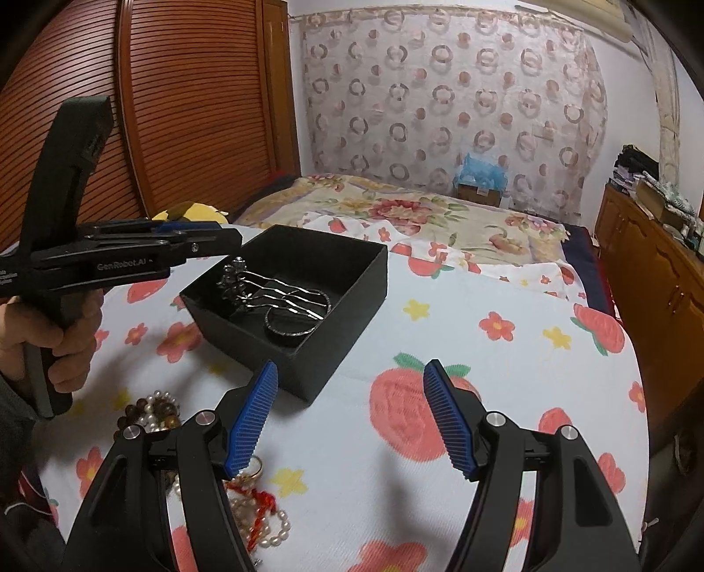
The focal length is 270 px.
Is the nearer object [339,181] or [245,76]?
[245,76]

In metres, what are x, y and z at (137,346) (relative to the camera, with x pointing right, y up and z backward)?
(-0.229, -0.054, -0.222)

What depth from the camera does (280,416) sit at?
170 millimetres

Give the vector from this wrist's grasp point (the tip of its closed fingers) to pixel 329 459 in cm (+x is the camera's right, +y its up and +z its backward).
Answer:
(-1.4, -6.4, -1.7)

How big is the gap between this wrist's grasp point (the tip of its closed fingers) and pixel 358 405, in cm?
5.9

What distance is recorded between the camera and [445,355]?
0.20m

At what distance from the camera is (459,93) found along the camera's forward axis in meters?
1.35

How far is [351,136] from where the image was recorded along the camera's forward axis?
1888mm

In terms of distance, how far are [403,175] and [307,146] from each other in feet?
2.90

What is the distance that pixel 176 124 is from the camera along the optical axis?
680mm

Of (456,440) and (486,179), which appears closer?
(456,440)

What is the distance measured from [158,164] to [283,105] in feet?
4.68

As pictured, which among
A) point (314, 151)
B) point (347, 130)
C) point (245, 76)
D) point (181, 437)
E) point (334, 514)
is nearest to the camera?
point (181, 437)

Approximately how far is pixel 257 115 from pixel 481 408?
1.39 m

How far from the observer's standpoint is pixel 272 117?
3.560 ft

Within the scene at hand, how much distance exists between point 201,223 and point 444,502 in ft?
0.84

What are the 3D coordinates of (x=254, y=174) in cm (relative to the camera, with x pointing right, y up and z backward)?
(-45.7, 58.0, -114.1)

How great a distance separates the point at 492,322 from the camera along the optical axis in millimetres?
222

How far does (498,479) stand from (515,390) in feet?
0.49

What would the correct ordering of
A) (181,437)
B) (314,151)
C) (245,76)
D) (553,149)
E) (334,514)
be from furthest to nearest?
(314,151)
(553,149)
(245,76)
(334,514)
(181,437)

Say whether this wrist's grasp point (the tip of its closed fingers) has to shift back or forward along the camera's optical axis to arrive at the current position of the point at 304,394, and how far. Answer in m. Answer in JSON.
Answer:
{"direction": "forward", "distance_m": 0.038}

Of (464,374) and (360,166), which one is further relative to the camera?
(360,166)

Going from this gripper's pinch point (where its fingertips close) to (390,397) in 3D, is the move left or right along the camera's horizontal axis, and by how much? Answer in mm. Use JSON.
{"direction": "right", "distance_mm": 27}

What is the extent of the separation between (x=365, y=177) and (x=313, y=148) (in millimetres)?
543

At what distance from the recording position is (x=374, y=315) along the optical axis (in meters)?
0.24

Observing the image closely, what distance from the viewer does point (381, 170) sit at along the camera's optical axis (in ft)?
6.48

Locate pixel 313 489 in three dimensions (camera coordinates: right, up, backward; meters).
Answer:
(-0.022, -0.114, -0.131)
